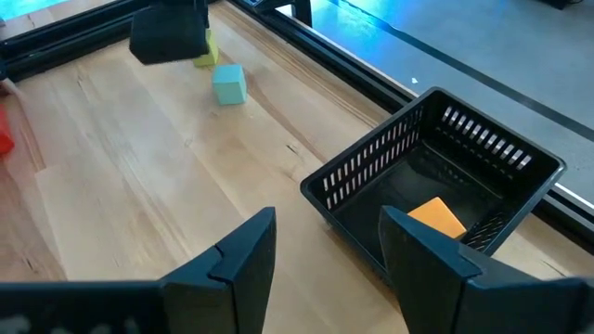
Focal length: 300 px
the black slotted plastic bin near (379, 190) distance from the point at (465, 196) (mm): 73
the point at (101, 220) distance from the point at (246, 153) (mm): 139
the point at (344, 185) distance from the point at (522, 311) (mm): 203
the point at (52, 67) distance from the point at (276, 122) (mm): 324
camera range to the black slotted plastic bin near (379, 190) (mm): 265
